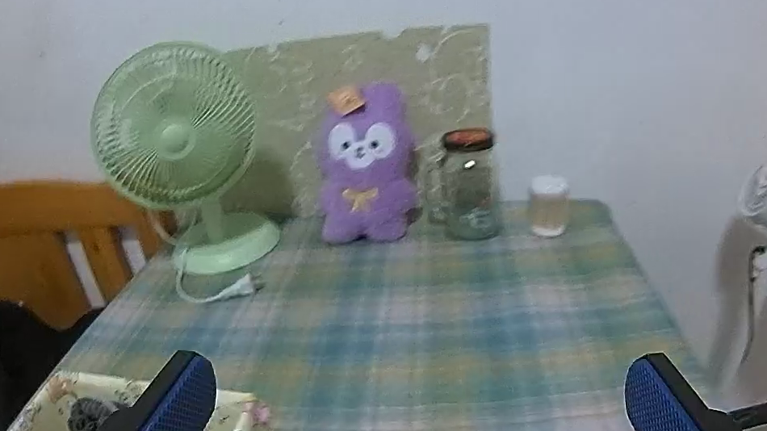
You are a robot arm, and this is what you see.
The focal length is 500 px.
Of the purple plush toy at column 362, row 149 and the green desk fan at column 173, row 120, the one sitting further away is the purple plush toy.
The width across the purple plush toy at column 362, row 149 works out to 12.8 centimetres.
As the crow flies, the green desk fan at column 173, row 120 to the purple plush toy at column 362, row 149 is 25.9 centimetres.
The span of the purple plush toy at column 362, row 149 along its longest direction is 21.5 centimetres.
